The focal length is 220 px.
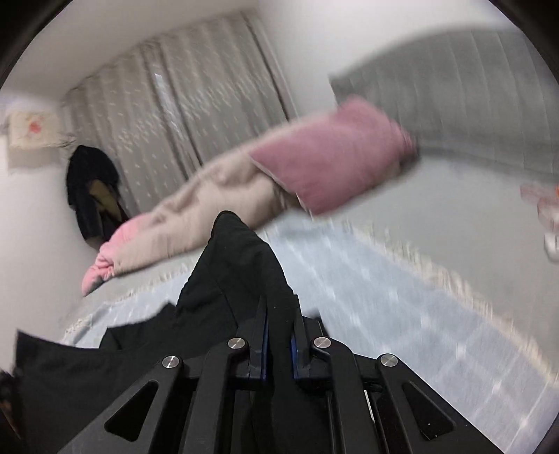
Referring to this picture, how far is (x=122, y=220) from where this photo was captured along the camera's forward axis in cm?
182.5

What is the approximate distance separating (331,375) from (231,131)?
249.0 centimetres

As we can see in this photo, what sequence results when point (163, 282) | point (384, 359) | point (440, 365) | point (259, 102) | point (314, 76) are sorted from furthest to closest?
point (259, 102) > point (314, 76) > point (163, 282) > point (440, 365) > point (384, 359)

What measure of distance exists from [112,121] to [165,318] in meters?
2.59

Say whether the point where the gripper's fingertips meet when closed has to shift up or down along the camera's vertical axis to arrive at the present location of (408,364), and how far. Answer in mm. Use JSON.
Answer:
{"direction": "down", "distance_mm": 104}

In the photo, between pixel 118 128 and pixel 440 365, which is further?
pixel 118 128

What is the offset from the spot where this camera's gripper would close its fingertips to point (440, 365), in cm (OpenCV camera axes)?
(18.2, 10.2, 3.5)

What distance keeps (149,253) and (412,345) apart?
35.79 inches

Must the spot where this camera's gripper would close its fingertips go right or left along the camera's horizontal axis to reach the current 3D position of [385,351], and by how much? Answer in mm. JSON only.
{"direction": "right", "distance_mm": 131}

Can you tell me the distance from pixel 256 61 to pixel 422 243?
2.72 meters

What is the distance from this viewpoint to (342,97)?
1236mm

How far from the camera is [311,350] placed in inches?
3.04

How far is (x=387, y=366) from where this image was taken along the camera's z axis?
0.197 feet

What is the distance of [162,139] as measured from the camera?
1902mm

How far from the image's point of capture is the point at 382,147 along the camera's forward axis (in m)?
0.69

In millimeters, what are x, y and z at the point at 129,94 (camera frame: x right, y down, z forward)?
(-1708, -1715, 1557)

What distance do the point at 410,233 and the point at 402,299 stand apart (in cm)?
19.6

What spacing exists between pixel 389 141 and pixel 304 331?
0.87 meters

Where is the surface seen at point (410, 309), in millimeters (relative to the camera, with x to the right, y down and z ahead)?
(188, 93, 259)

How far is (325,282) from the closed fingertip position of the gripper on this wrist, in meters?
0.27

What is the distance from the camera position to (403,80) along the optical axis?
69.4cm

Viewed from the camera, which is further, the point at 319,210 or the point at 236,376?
the point at 319,210

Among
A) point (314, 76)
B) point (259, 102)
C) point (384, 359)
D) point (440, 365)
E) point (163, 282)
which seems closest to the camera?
point (384, 359)

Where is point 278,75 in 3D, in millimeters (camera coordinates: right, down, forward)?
(-9, -2067, 2049)

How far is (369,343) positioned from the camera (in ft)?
0.80

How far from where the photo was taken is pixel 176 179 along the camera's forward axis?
209.2 centimetres

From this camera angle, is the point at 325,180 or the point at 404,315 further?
the point at 325,180
